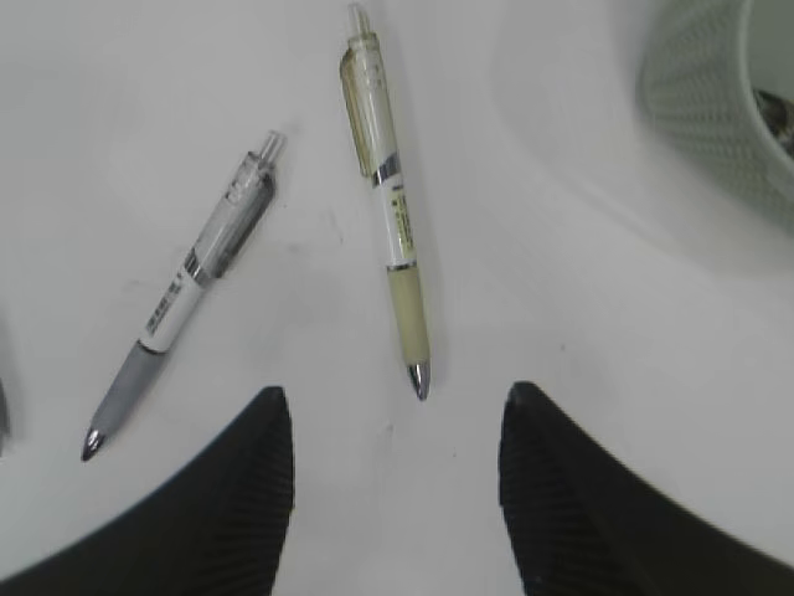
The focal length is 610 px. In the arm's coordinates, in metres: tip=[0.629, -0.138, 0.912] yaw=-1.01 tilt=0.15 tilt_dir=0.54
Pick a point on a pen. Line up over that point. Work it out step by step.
Pen: pixel (246, 199)
Spot straight below the gripper: (386, 260)
Gap right in the image ≈ -0.051 m
Gap up in the image ≈ 0.024 m
Image right, in the arm's axes = (cos(yaw), sin(yaw)) = (cos(-1.01), sin(-1.01)) = (0.532, -0.847)
Image up, in the arm's axes = (-sin(yaw), cos(yaw)) = (0.847, 0.532)
Move = gap right × image right + gap up × image up = -0.051 × (0.532, -0.847) + 0.024 × (0.847, 0.532) = (-0.007, 0.056) m
Goal = tip + move = (0.629, -0.138) + (-0.007, 0.056) = (0.622, -0.082) m
Length of the move = √((-0.007)² + 0.056²) = 0.056 m
Already lined up (within 0.02 m)? 0.056 ≥ 0.02, so no
